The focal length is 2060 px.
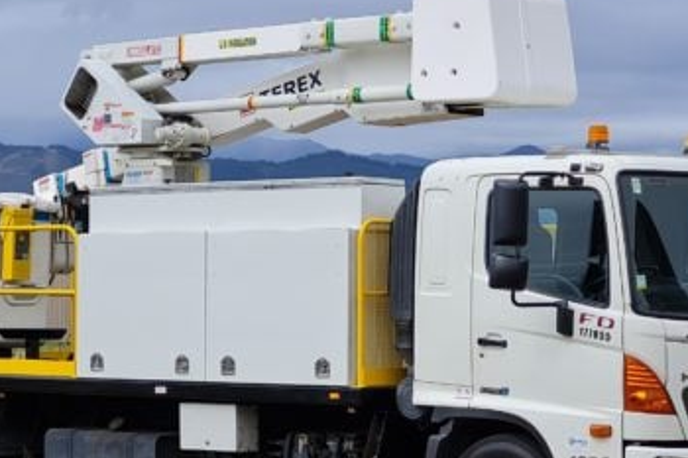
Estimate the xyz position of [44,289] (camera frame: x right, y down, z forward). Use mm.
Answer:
(-2434, 495, 16732)

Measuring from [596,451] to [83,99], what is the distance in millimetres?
6693

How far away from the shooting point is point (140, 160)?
17397 millimetres

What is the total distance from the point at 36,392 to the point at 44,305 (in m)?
0.93

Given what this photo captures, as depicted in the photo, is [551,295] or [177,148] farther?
[177,148]

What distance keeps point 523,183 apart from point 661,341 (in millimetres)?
1334

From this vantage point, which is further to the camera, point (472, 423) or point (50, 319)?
point (50, 319)

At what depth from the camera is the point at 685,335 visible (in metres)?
13.2

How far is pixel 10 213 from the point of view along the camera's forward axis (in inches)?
674

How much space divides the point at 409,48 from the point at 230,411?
307 centimetres

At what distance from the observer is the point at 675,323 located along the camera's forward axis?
43.4 feet

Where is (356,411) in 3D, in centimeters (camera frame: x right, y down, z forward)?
(9, 132, 1483)

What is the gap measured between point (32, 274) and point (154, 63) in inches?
85.0

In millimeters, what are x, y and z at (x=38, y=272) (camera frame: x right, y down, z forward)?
(-2529, 358, 17047)

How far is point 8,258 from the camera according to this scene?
55.3 feet

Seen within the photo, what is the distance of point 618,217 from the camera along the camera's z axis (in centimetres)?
1336

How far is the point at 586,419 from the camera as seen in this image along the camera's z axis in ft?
43.7

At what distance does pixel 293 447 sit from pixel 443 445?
1.53 meters

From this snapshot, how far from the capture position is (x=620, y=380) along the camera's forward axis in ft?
43.3

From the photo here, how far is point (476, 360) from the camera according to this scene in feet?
45.6
